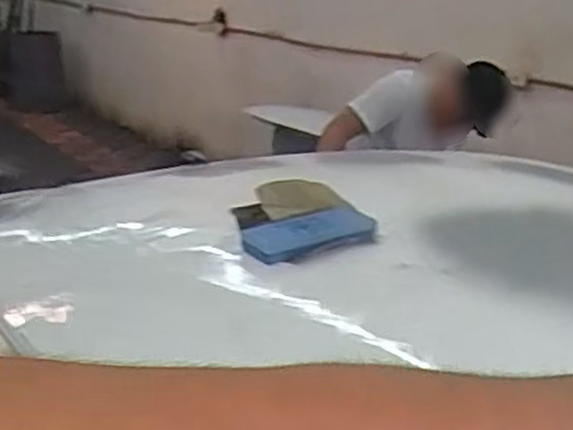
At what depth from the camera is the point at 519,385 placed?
425 mm

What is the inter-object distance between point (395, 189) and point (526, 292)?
1.480ft

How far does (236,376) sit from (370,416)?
0.066m

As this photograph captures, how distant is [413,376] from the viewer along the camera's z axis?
384mm

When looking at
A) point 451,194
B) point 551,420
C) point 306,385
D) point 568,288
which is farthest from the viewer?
point 451,194

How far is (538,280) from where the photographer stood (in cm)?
75.3

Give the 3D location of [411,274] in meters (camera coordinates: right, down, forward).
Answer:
(0.127, 0.060, 0.762)

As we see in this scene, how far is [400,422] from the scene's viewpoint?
13.94 inches

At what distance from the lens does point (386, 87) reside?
2.320m

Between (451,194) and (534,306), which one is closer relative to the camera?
(534,306)

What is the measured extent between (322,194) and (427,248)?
172 mm

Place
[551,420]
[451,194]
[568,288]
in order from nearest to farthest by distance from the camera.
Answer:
[551,420]
[568,288]
[451,194]

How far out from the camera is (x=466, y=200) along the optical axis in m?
1.088

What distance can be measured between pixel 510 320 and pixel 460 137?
6.650ft

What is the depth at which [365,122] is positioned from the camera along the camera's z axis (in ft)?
7.103

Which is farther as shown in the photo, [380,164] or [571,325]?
[380,164]

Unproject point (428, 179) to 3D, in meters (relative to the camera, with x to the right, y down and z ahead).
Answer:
(0.219, -0.056, 1.161)

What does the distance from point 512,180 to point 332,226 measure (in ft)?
1.423

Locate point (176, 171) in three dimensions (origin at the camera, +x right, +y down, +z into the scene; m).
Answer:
(-0.171, -0.068, 1.182)

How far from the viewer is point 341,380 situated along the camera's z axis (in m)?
0.351

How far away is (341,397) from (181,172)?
0.864 metres

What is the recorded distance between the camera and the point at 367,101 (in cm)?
224.5

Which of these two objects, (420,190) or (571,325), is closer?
(571,325)
